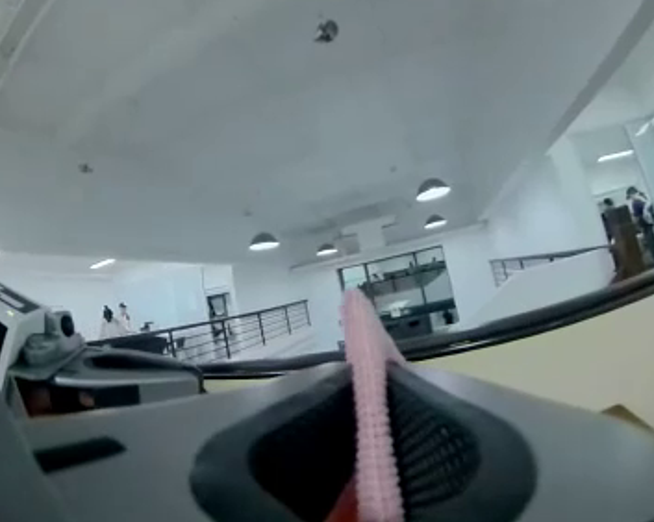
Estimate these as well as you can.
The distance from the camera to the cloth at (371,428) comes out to 0.1 meters.
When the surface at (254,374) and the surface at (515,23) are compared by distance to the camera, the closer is the surface at (254,374).
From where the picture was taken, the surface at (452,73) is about 2.7 meters away.
